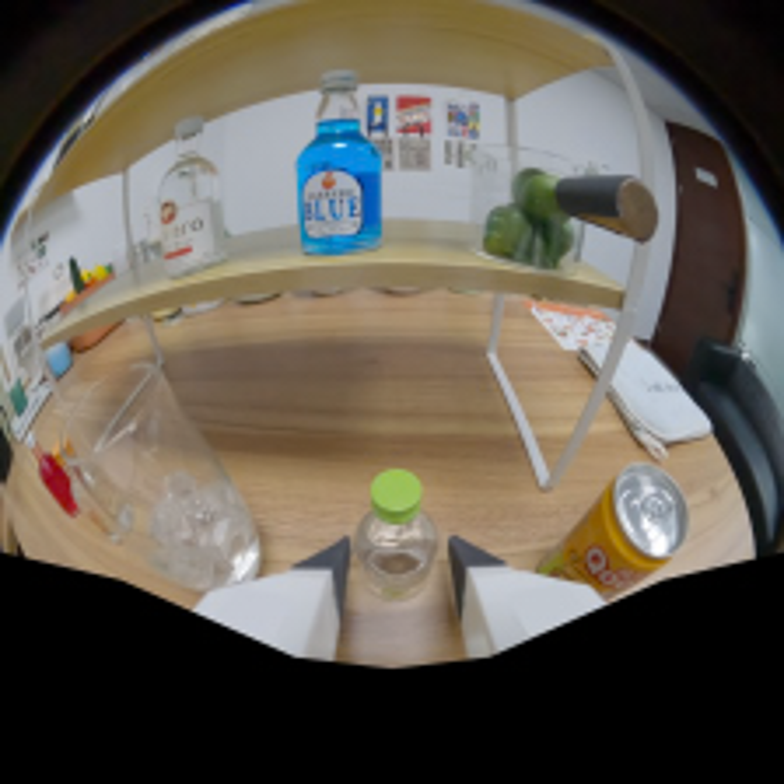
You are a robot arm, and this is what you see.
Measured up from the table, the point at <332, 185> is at 0.191 metres.
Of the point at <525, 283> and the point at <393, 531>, the point at <525, 283> is higher.
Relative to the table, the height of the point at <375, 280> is 0.151 metres.
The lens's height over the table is 0.186 metres.
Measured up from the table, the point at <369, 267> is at 0.157 metres.
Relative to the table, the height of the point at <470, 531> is 0.000 metres.
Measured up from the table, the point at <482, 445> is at 0.000 metres.
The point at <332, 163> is 0.202 metres above the table.
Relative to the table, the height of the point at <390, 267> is 0.156 metres.
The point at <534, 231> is 0.176 metres above the table.
